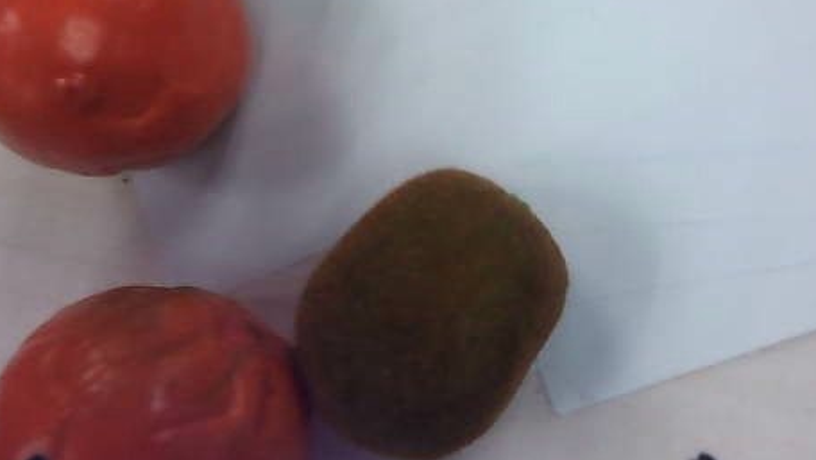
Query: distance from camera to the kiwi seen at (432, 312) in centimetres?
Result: 18.3cm
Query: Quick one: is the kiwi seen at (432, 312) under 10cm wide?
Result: yes
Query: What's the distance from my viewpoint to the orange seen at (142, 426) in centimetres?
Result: 17.0cm
